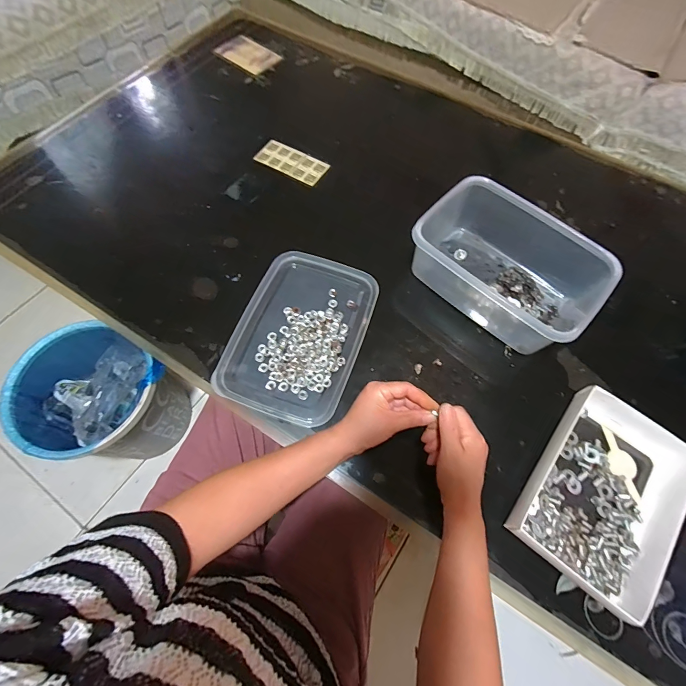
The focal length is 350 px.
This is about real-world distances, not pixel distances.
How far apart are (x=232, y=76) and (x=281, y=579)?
0.91 meters

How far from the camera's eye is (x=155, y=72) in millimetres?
684

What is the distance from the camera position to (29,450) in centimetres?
57.0

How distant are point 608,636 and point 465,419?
0.26 meters

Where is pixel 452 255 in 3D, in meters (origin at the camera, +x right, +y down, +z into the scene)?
(0.172, -0.138, 0.553)

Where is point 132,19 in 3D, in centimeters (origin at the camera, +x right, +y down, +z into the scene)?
(-62.9, -96.7, 104.9)

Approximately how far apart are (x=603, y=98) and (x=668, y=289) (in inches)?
23.63

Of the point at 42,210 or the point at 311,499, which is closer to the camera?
the point at 311,499

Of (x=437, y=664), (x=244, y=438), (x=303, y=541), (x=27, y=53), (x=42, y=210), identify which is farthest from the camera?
(x=27, y=53)

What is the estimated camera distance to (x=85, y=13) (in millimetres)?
956

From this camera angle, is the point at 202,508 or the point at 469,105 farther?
the point at 469,105

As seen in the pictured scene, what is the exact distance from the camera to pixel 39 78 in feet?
3.10

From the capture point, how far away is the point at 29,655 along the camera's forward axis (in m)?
0.18

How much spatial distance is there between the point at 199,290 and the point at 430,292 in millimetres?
346

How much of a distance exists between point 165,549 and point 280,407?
19.6 cm

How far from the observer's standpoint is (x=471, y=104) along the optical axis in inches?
45.73

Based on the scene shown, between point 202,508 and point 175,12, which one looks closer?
point 202,508

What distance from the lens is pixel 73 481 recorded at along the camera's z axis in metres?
0.78

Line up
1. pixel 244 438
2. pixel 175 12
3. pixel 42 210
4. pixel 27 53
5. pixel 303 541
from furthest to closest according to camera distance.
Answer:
pixel 175 12 > pixel 27 53 > pixel 42 210 > pixel 244 438 > pixel 303 541

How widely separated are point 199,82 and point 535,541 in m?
0.92

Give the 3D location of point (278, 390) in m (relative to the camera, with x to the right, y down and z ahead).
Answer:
(-0.085, 0.062, 0.459)

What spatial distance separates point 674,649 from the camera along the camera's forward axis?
0.37 metres

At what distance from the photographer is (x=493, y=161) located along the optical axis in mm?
1353
